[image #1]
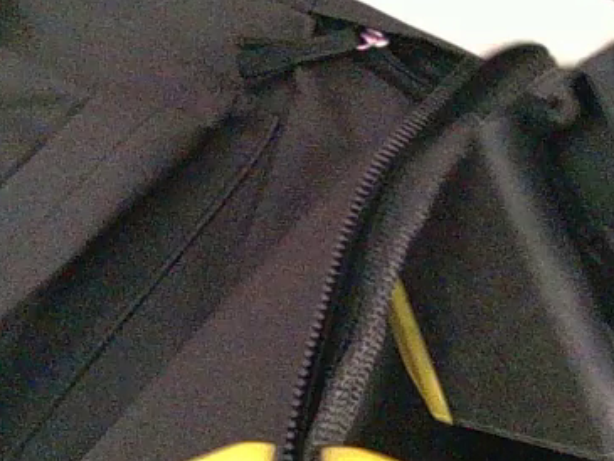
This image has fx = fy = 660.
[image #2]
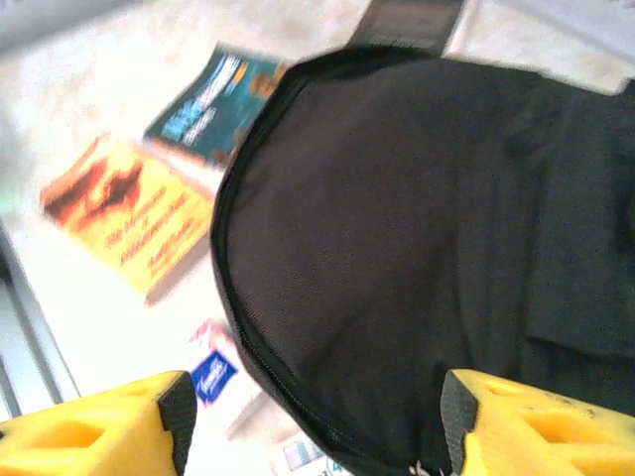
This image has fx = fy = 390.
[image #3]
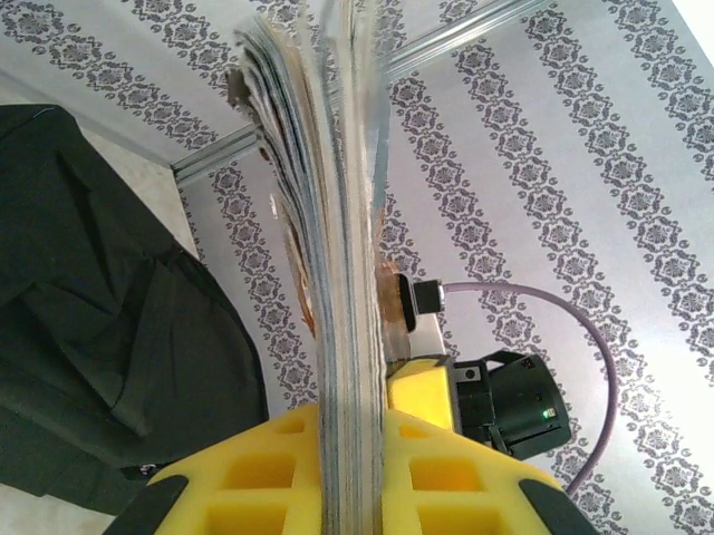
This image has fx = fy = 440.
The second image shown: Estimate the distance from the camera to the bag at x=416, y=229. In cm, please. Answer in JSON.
{"estimate_cm": 22.0}

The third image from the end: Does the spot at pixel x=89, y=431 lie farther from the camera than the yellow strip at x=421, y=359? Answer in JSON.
{"estimate": true}

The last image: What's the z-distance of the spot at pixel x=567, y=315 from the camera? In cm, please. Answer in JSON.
{"estimate_cm": 73.2}

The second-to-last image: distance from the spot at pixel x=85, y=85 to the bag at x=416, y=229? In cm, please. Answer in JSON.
{"estimate_cm": 50.0}

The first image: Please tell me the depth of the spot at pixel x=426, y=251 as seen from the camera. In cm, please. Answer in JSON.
{"estimate_cm": 13.2}

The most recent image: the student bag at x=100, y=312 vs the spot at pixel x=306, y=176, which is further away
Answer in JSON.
{"estimate": "student bag at x=100, y=312"}

